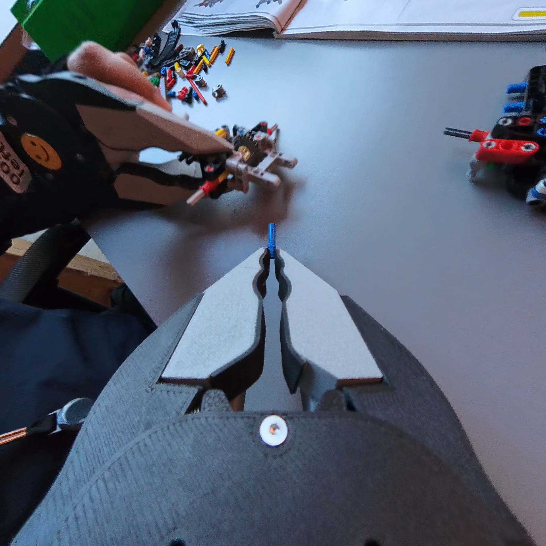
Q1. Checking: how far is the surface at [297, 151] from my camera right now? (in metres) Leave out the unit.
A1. 0.210

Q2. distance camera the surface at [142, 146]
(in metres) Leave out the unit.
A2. 0.164

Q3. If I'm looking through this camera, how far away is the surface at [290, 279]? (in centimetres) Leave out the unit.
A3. 10.5

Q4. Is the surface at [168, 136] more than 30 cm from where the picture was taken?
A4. No

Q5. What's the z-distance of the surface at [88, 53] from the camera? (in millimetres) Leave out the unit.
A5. 155

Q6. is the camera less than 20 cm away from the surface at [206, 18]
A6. No

